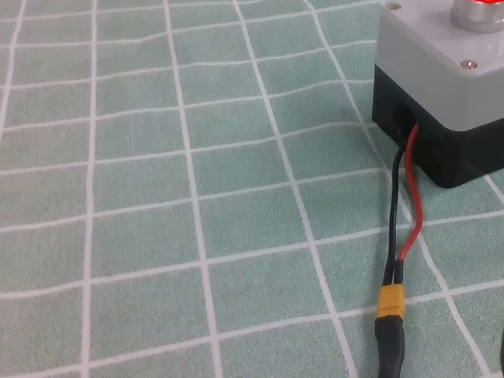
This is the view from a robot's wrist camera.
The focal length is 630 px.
Can I get the width of the yellow connector @ (393, 294)?
about 1.0cm
What is the distance between the camera and the yellow connector @ (393, 294)?
about 25.3cm
